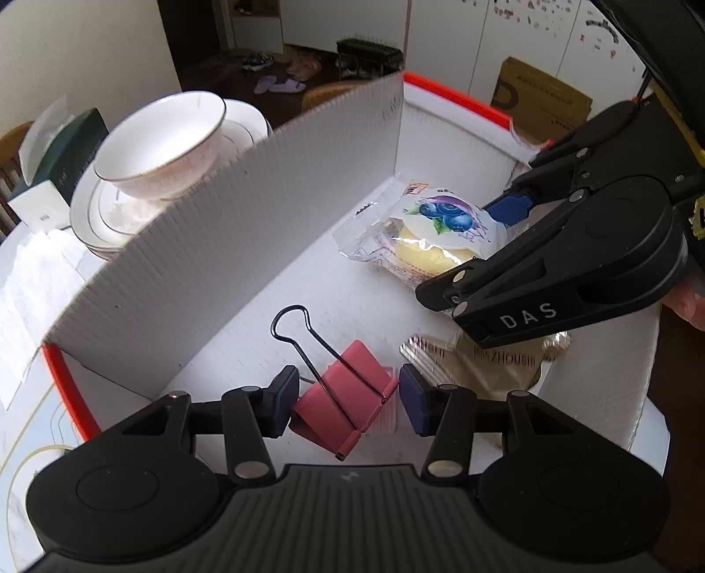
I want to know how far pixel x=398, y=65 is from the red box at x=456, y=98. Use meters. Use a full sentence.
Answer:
The distance from pixel x=398, y=65 to the red box at x=456, y=98 is 1.815 m.
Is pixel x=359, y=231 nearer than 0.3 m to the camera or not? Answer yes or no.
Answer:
yes
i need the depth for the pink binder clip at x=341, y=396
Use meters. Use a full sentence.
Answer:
Along the camera's viewing axis, the pink binder clip at x=341, y=396 is 0.138 m out.
